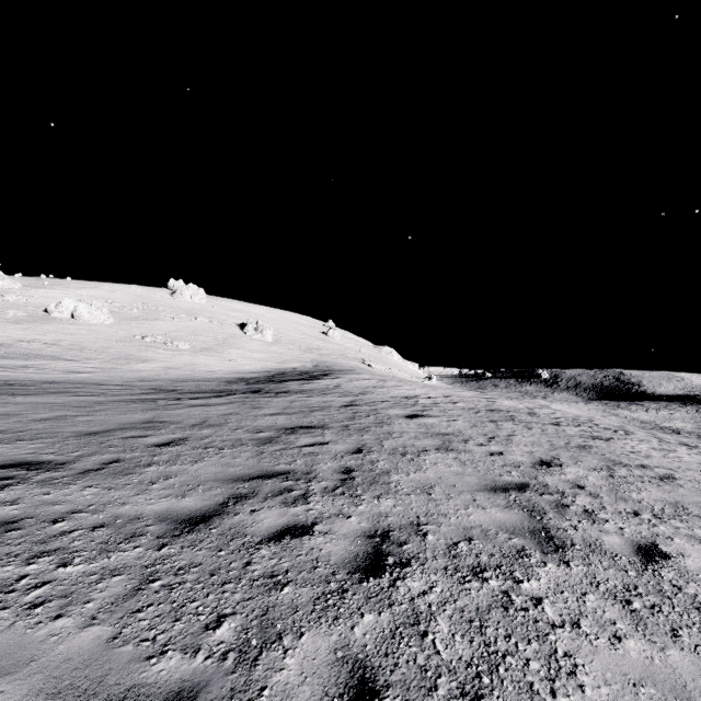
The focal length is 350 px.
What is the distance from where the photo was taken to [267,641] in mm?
2402

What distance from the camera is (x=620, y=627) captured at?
2.75 m

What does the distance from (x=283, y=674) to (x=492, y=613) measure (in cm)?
167

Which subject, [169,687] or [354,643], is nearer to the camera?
[169,687]

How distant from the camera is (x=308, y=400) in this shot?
52.6 ft

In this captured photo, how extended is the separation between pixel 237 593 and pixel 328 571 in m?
0.81

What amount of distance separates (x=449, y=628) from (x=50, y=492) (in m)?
5.23

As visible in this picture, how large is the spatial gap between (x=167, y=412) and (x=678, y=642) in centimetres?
1230

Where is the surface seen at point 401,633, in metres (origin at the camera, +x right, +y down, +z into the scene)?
(0.37, 2.04, 2.53)

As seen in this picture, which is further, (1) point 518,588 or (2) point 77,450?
(2) point 77,450

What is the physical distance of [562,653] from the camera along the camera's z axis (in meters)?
2.44

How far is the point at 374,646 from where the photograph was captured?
2402mm

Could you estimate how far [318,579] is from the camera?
3104 millimetres

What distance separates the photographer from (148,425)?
9.34 metres

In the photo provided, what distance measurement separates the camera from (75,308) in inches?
1805

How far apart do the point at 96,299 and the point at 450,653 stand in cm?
7020

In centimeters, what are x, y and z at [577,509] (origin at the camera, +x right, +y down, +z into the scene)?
(333, 234, 514)

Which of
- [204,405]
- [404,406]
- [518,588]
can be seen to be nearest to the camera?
[518,588]

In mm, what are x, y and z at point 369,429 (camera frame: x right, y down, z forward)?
(543, 2250, 9930)

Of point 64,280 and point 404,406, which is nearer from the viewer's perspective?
point 404,406

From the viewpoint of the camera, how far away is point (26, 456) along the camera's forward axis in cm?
620

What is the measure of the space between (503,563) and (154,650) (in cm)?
307

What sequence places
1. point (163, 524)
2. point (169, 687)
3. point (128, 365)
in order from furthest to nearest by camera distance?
point (128, 365)
point (163, 524)
point (169, 687)
